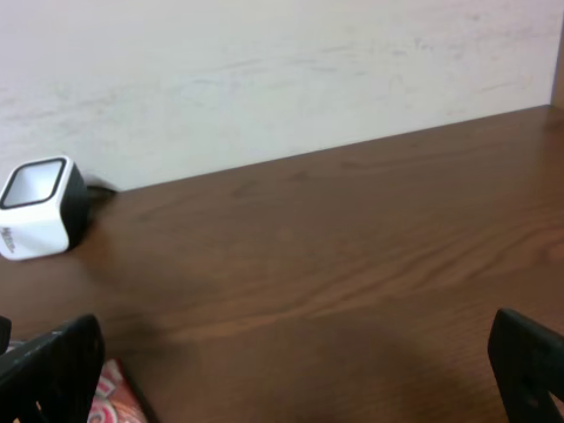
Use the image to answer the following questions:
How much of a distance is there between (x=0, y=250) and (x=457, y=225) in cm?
53.7

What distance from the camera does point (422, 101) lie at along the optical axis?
602 mm

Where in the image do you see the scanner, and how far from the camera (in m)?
[33, 208], 0.453 m

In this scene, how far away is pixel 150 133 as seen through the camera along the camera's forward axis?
569 mm

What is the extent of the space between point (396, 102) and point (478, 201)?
0.238 m

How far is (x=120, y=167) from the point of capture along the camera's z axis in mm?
589

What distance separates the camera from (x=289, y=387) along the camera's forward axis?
26.8cm

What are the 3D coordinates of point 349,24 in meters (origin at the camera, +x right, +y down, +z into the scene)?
(0.095, -0.264, 0.532)

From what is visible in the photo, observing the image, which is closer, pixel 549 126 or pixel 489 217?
pixel 489 217

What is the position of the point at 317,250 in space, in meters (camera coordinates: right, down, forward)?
(0.037, 0.041, 0.398)

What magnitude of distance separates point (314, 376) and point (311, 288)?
0.092 metres

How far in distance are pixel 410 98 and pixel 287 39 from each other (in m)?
0.216

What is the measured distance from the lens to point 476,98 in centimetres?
61.1

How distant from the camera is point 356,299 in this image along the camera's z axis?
330 mm

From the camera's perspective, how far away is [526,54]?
58.7cm

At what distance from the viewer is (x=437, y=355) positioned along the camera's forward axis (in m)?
0.269

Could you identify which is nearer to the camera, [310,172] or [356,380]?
[356,380]

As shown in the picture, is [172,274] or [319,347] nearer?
[319,347]
